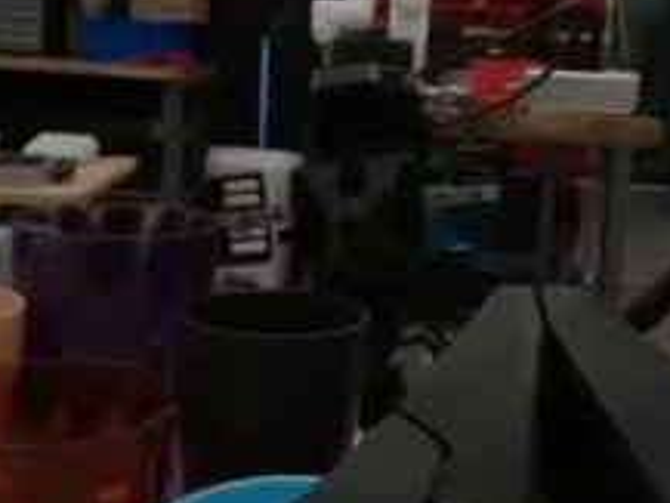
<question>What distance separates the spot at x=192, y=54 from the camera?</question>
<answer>524.9 centimetres.</answer>
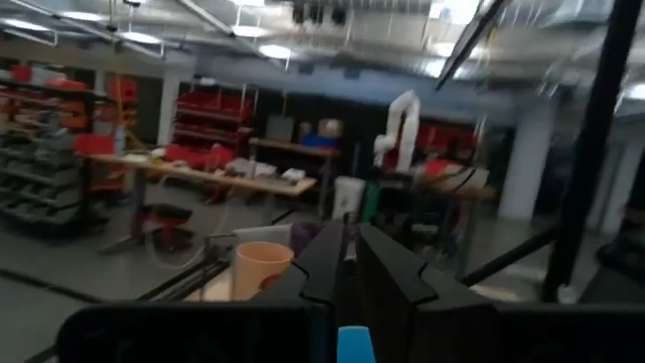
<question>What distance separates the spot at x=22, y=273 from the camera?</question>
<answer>223.1 centimetres.</answer>
